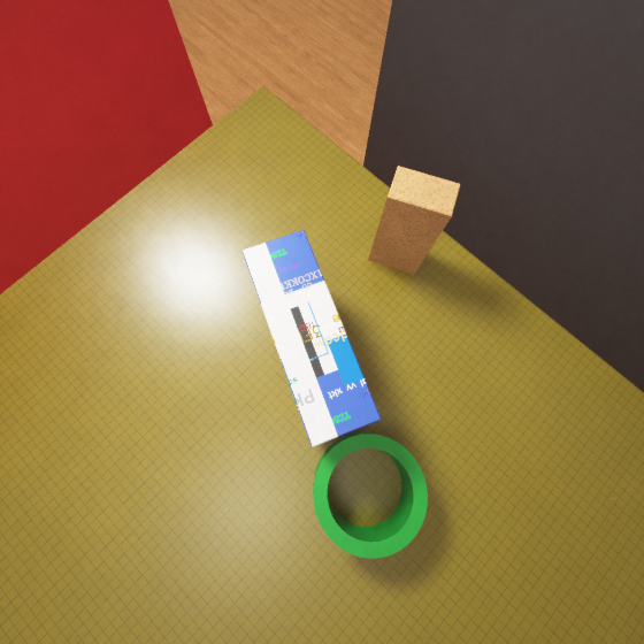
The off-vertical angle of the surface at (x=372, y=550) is 90 deg.
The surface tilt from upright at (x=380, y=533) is 0 deg.
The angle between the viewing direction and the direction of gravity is 15 deg.
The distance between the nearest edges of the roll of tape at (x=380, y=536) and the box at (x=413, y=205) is 184 mm.
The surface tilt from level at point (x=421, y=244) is 90 deg.
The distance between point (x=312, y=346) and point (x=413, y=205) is 146 mm.
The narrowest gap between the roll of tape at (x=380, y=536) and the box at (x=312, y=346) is 8 mm.
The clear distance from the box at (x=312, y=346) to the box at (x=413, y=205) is 74 mm.
